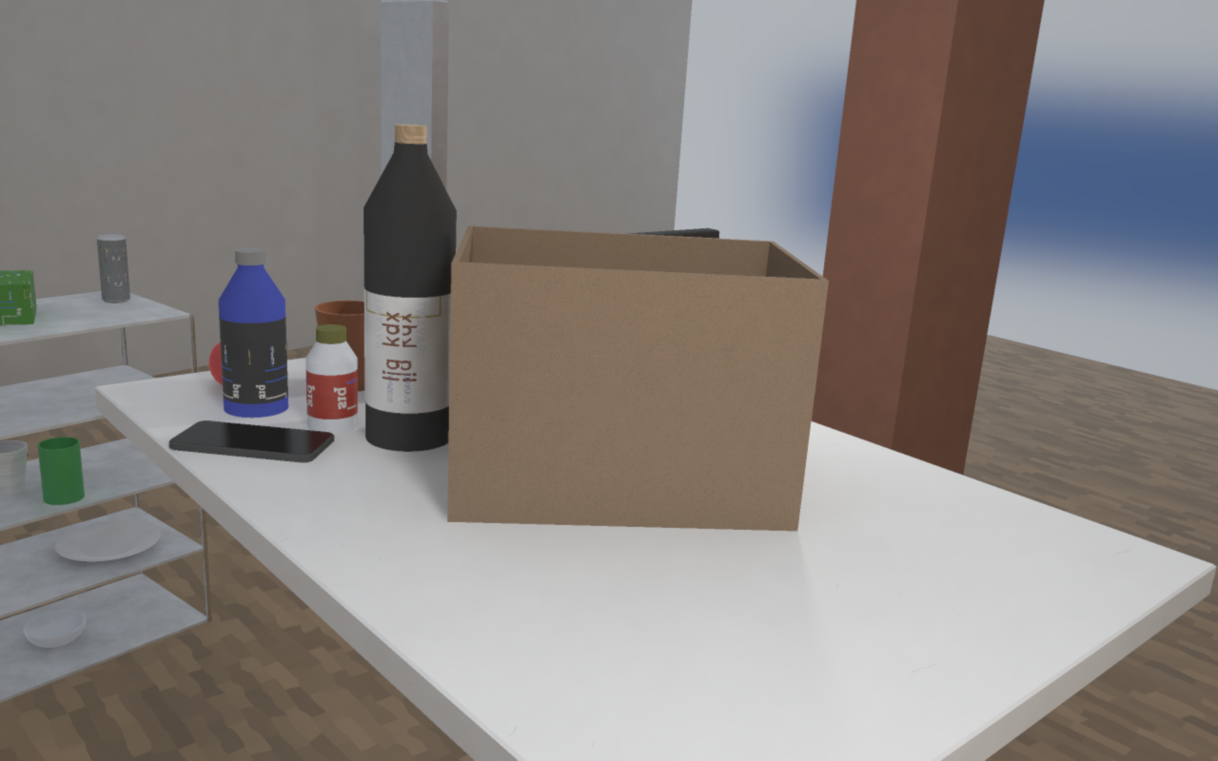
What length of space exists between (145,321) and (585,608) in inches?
60.48

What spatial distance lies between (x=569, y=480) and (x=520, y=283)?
0.564ft

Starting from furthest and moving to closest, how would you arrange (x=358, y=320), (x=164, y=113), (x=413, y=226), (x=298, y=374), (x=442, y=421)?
(x=164, y=113) > (x=298, y=374) > (x=358, y=320) > (x=442, y=421) > (x=413, y=226)

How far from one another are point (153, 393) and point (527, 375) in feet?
1.754

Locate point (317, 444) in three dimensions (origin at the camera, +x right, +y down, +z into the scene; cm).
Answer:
(-28.2, 6.2, 98.6)

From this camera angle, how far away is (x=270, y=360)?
1.064 metres

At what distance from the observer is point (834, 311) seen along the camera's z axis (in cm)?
213.4

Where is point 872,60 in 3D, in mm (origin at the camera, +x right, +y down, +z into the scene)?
(512, -623, 1982)

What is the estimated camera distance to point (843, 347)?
83.89 inches

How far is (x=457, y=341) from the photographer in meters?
0.811

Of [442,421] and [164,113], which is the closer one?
[442,421]

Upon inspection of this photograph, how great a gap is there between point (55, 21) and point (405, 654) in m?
3.432

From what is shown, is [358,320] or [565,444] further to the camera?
[358,320]

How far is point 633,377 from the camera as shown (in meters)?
0.830

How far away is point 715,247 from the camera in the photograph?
100.1 cm

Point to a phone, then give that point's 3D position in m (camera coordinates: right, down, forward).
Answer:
(252,441), at (-0.344, 0.059, 0.983)

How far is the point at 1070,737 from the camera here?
200.8cm

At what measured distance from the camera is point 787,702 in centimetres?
63.4
